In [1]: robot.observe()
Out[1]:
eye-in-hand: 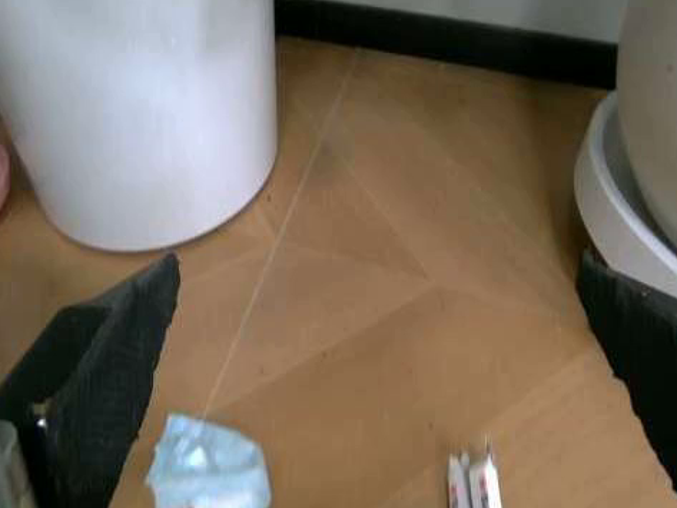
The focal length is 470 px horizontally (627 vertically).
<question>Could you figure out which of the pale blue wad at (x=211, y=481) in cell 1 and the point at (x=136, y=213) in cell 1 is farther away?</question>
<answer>The point at (x=136, y=213) in cell 1.</answer>
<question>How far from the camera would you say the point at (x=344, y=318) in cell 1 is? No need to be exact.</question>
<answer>526mm.</answer>
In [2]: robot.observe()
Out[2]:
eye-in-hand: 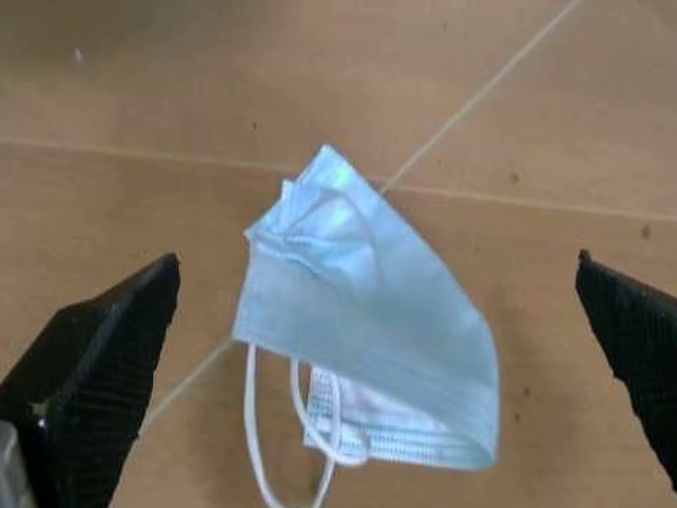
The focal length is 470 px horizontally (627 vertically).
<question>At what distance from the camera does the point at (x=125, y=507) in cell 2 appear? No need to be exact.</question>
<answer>171mm.</answer>
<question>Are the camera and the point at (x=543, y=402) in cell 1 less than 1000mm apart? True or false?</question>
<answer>True.</answer>
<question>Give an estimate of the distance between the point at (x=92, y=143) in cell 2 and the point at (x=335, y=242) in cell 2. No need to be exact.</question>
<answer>136mm.</answer>
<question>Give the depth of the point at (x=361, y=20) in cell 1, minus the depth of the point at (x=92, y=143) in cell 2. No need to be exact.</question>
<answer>645mm.</answer>
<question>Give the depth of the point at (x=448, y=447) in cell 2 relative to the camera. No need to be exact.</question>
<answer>168mm.</answer>
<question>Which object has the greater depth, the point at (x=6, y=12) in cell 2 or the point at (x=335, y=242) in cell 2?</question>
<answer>The point at (x=6, y=12) in cell 2.</answer>
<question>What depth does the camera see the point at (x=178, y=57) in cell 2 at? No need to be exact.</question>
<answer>257mm.</answer>
